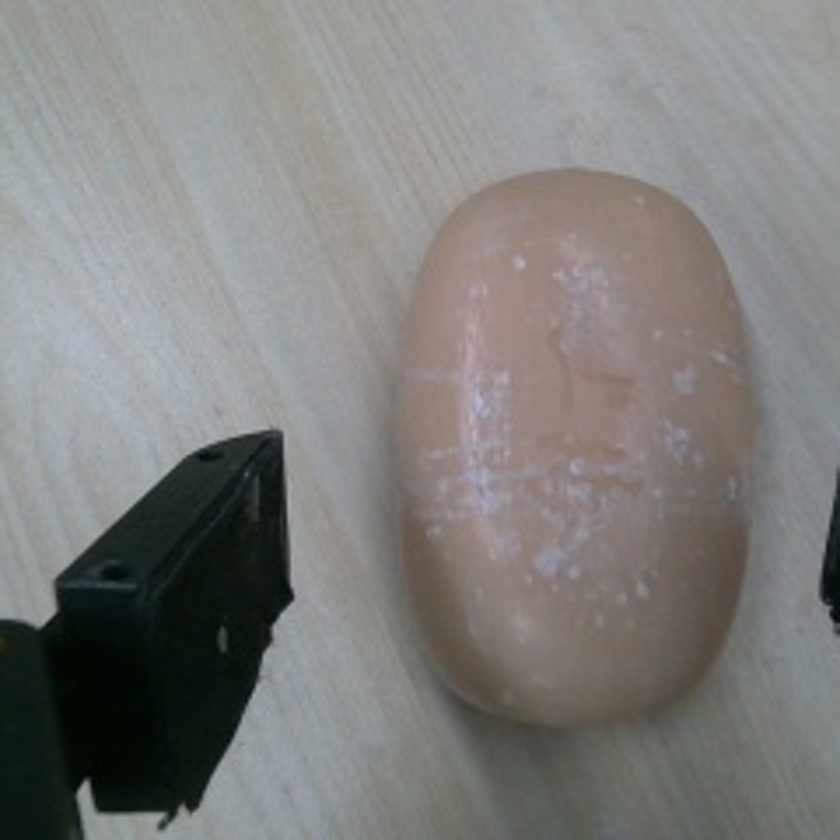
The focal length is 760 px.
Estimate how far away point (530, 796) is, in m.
0.134
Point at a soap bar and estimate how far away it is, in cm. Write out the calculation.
Location: (572, 411)
Endpoints: (574, 173), (574, 722)
Size in the image = 722 − 173 = 549 px
Physical size ≈ 8.9 cm
Depth = focal length × physical size / size in the image = 760 × 8.9 / 549 = 12.3 cm
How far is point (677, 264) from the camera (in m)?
0.124
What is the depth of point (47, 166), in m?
0.148
